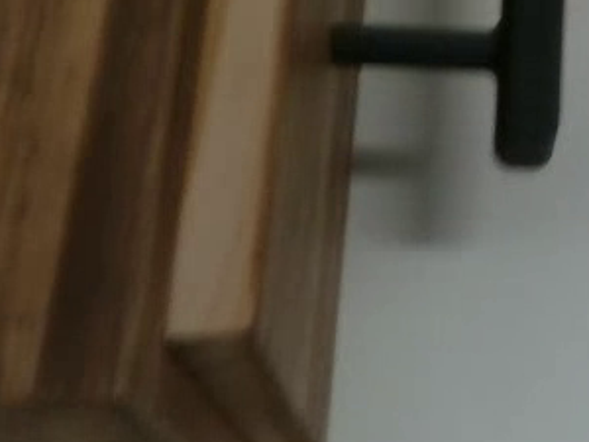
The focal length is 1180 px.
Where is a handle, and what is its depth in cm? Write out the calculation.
Location: (521, 52)
Endpoints: (334, 28), (562, 37)
Size in pixels = sqrt((562 - 334)^2 + (37 - 28)^2) = 228 px
Physical size: about 5.3 cm
Distance from the camera = focal length * physical size / size in pixels = 1180 * 5.3 / 228 = 27.4 cm
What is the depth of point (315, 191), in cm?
26.4
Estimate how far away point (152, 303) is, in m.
0.197
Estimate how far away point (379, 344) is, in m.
0.318
